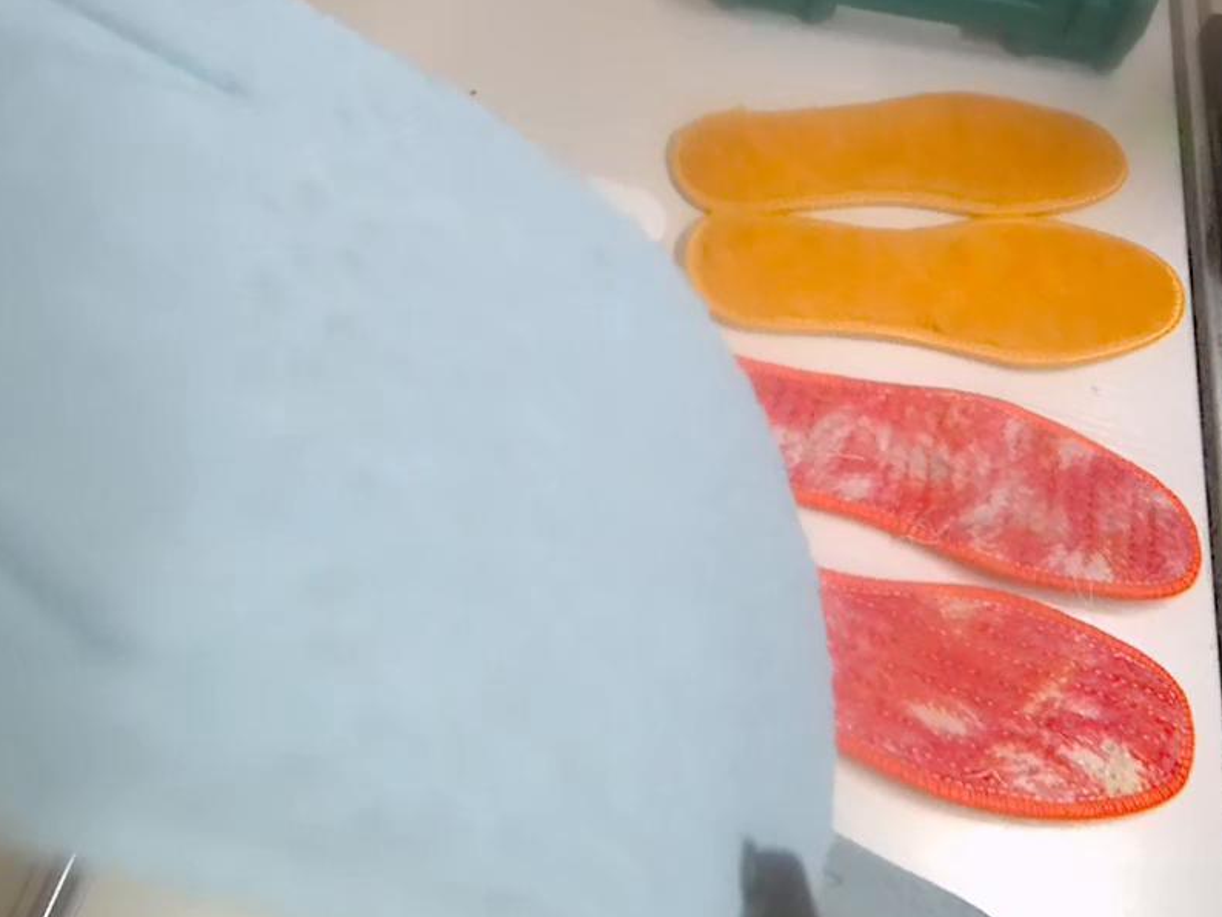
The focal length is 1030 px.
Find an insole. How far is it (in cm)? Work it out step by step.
Pixel: (959, 471)
Opposite edges: (939, 551), (995, 399)
Apparent span = sqrt((995 - 939)^2 + (551 - 399)^2) = 162 px
Real span: about 6.8 cm
Distance from the camera = focal length * real span / apparent span = 1030 * 6.8 / 162 = 43.2 cm
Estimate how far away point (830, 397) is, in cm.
42.4
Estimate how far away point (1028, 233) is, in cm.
49.3
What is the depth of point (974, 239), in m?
0.483
